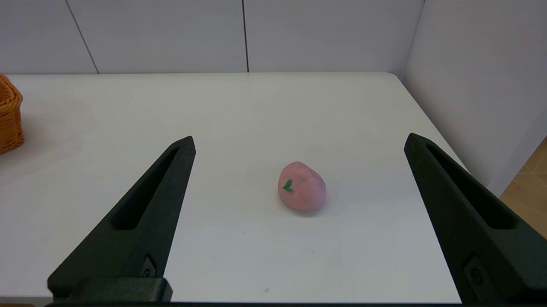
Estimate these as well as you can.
distance camera to the spot at pixel column 275, row 111: 558 mm
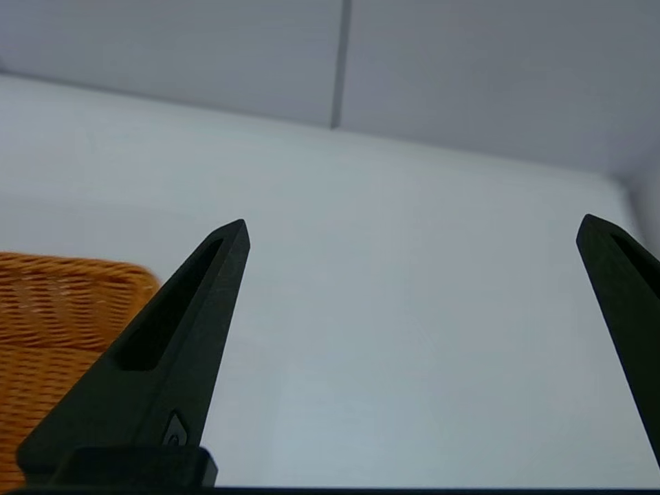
distance camera to the spot at pixel column 350, row 135: 580 mm
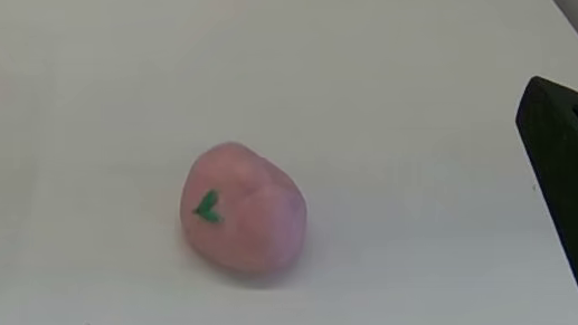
distance camera to the spot at pixel column 341, row 149: 440 mm
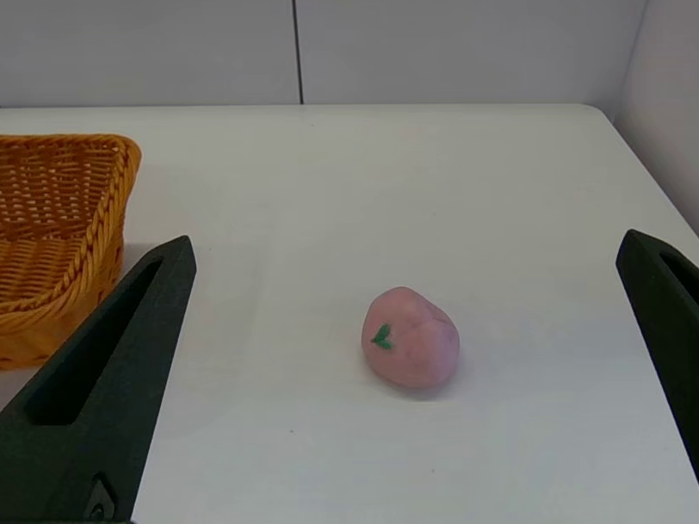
distance camera to the spot at pixel column 459, row 493: 296 mm
